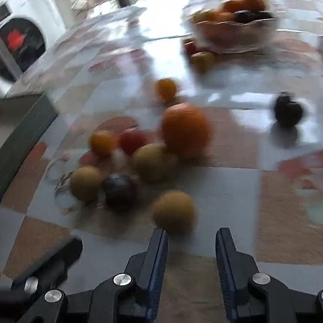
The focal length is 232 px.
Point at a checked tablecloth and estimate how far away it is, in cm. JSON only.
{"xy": [305, 191], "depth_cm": 13.8}
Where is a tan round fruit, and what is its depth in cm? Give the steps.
Location: (174, 211)
Edges: (150, 212), (195, 212)
Apparent size = 195 − 150 = 45 px
Real size ≈ 2.7 cm
Depth = focal length × real size / apparent size = 232 × 2.7 / 45 = 13.9 cm
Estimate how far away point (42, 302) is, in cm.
6.1
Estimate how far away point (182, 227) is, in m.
0.133
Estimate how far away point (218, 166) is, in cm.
16.2
